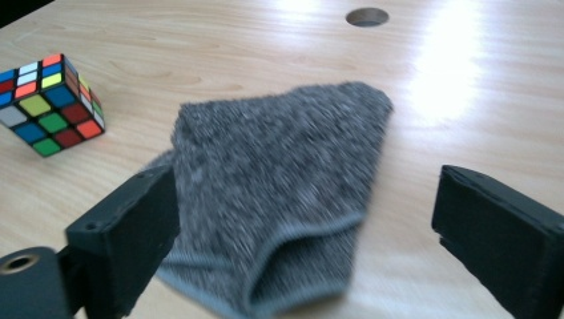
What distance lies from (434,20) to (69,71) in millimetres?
368

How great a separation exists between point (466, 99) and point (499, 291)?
0.688ft

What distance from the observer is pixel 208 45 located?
1.132 ft

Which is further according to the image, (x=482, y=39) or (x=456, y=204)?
(x=482, y=39)

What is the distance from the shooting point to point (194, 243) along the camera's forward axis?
0.180 m

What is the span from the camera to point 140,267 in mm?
69

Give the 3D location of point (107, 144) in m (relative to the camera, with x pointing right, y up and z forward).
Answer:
(-0.155, 0.013, 0.257)

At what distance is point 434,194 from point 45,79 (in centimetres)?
30.3

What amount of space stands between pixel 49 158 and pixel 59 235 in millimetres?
90

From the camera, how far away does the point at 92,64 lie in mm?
353

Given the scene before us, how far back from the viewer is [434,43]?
291 mm

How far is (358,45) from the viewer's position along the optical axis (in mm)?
305

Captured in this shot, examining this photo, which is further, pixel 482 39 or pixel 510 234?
pixel 482 39

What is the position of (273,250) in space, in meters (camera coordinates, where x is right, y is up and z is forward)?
(-0.005, -0.053, 0.169)

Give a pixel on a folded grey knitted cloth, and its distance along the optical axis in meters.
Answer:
[280, 185], 0.194 meters

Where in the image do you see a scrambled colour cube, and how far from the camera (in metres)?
[51,103], 0.230 metres

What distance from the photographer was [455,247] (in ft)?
0.277

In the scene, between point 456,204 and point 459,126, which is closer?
point 456,204

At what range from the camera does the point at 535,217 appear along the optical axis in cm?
6.3
